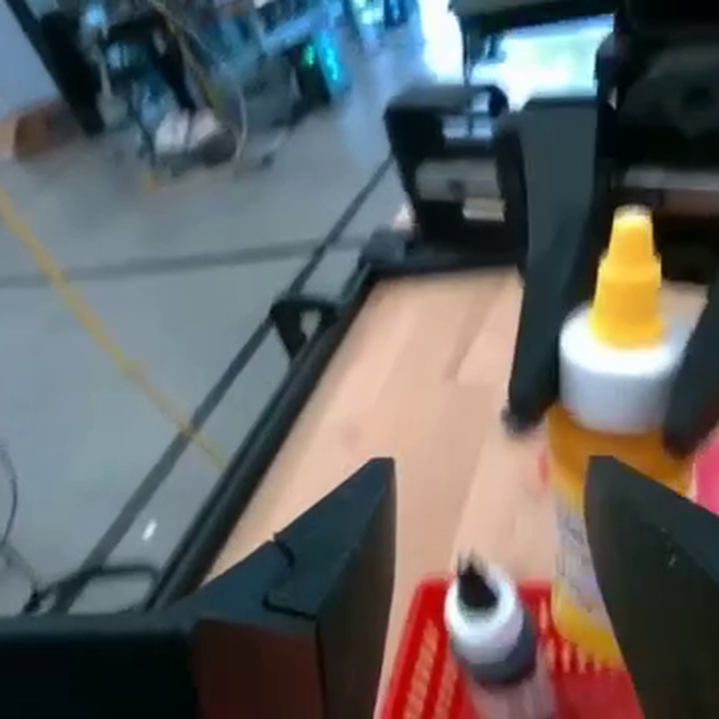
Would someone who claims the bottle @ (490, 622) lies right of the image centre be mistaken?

No.

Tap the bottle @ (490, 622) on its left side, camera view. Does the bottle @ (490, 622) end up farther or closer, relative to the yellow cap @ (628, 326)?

Closer.

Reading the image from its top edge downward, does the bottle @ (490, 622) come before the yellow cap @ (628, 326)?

No.

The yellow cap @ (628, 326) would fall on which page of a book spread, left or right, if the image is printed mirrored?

Left.

